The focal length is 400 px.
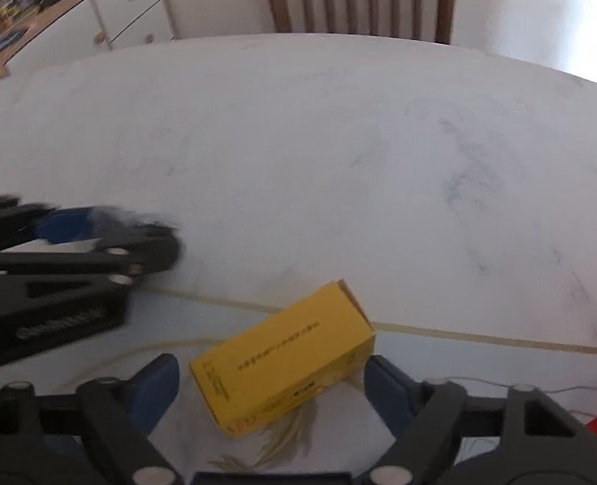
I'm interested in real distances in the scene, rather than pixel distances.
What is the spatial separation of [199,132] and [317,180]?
0.356 ft

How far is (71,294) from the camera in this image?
0.123 m

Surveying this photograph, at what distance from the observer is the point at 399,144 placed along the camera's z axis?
0.862 ft

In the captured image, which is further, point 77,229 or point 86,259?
point 77,229

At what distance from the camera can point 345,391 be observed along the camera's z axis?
171 millimetres

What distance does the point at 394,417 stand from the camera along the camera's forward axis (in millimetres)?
109

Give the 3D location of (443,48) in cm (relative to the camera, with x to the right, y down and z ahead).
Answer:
(14.2, -19.0, 34.1)

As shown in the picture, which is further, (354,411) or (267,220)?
(267,220)

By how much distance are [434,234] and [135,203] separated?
19.2 centimetres

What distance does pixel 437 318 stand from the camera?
0.187 metres

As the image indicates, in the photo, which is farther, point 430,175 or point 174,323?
point 430,175

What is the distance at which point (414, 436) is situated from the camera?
0.070 metres

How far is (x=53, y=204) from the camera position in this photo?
27.2cm

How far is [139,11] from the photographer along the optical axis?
85.3 centimetres

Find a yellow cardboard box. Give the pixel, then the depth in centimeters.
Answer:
[286, 362], 14.9 centimeters

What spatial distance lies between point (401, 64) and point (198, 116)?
0.182 m

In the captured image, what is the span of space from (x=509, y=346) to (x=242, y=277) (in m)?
0.143

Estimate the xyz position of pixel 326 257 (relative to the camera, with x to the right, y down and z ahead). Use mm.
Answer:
(15, 8, 215)
